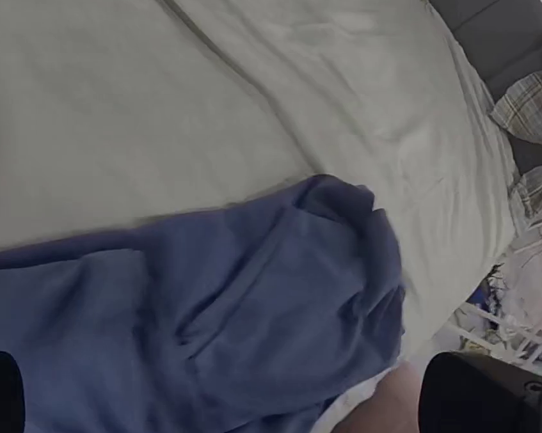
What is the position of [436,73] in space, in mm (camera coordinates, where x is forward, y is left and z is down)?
(667, -347, -281)

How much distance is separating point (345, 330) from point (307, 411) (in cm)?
6.7

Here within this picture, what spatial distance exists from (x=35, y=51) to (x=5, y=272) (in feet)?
0.484

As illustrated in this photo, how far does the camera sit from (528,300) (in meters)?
2.193

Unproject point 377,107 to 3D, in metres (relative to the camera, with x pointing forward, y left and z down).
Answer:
(0.462, -0.146, -0.141)

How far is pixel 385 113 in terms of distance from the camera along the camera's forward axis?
470 mm

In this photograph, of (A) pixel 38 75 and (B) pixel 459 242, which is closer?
(A) pixel 38 75

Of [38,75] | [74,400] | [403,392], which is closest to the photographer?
[74,400]

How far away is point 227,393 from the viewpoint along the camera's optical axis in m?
0.210

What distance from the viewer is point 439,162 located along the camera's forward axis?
21.62 inches

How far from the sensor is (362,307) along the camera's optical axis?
278 mm

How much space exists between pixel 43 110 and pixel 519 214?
902mm

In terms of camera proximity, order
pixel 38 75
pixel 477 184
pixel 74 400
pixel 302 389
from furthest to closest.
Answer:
pixel 477 184, pixel 302 389, pixel 38 75, pixel 74 400

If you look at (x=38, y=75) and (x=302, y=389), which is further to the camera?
(x=302, y=389)

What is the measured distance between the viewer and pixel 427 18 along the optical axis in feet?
2.509

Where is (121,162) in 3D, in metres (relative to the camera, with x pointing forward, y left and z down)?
(0.216, 0.094, -0.033)

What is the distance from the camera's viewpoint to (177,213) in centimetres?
23.5

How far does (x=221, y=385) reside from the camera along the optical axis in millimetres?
210

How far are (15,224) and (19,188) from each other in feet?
0.068

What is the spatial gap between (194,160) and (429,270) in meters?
0.329

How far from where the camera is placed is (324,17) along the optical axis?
0.447 m

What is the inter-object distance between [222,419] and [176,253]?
10.9 centimetres

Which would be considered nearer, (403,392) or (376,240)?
(376,240)
